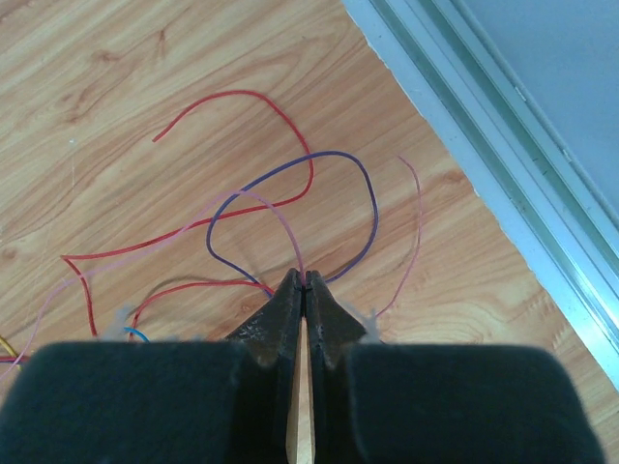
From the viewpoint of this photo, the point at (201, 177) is twenty-three centimetres away.
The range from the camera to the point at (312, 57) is twenty-two centimetres.
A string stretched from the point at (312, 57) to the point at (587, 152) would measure nineteen centimetres.
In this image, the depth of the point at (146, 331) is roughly twenty-three centimetres.
